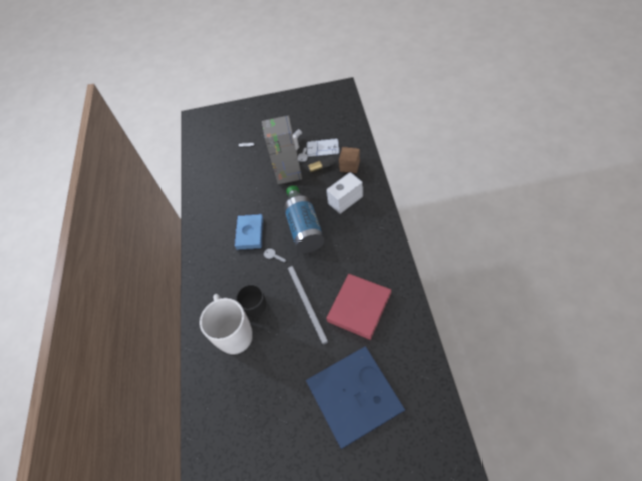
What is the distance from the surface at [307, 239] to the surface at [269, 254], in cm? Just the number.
11.0
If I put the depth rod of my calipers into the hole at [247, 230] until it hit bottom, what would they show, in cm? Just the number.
0.9
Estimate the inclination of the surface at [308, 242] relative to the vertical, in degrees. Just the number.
1
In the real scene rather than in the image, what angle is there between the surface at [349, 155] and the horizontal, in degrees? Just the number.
1
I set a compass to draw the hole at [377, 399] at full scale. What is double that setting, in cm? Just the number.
1.5
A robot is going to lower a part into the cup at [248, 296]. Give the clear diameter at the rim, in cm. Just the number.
5.7
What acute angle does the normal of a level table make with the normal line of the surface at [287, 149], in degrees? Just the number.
90
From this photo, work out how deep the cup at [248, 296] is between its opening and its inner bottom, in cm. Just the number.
3.7
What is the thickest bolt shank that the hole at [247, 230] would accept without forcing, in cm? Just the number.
3.0
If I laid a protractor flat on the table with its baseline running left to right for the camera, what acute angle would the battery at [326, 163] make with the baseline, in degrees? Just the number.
22
